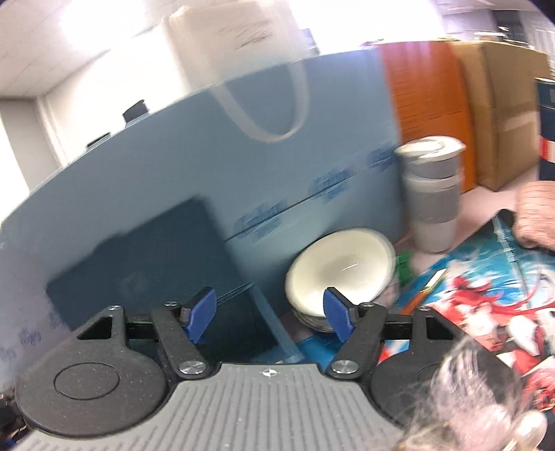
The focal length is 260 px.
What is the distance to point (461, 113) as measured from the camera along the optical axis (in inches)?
12.77

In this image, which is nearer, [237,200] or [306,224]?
[237,200]

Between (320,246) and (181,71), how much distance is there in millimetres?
231

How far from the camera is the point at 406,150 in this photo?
278mm

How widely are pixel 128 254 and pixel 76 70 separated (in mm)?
3835

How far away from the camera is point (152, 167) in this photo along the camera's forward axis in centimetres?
20.3

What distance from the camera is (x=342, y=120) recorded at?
252 millimetres

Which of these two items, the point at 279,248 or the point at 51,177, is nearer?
the point at 51,177

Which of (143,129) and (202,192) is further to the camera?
(202,192)

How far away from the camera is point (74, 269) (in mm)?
198

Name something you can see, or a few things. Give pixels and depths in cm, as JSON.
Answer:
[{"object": "grey lidded cup", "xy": [432, 198], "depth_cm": 26.3}, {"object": "colourful printed mat", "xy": [479, 288], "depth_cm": 23.1}, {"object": "stacked white bowls", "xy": [342, 274], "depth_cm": 24.8}]

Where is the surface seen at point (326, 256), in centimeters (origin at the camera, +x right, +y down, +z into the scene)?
(6.2, 2.8, 27.4)

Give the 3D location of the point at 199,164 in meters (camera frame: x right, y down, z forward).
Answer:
(-0.061, -0.058, 0.217)

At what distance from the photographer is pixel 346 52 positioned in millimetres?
227

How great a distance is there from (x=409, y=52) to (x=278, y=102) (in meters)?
0.249

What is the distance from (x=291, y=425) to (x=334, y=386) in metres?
0.015

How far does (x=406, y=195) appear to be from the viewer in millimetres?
305

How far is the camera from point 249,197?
24.6 cm
